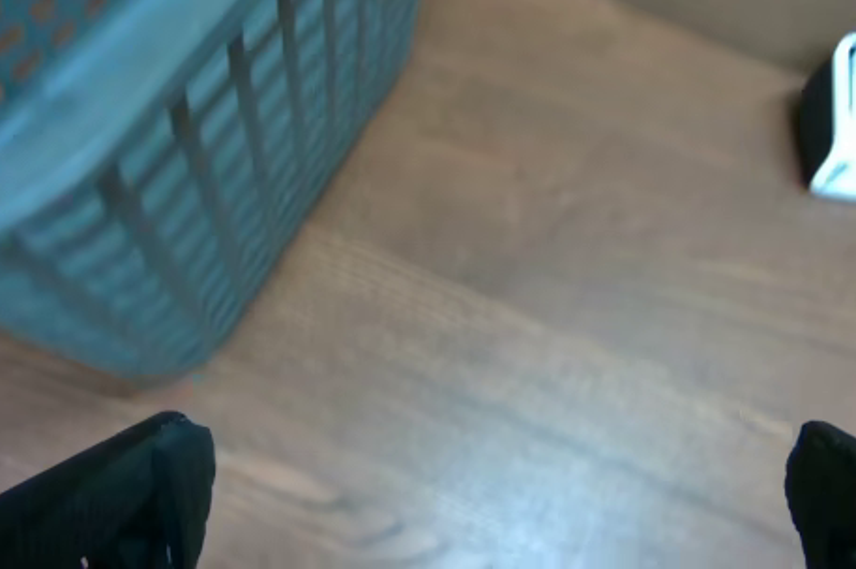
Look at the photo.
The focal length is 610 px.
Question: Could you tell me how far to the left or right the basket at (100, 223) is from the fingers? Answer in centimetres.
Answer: Left 13 cm

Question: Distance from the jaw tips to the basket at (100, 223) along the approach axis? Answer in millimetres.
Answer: 115 mm

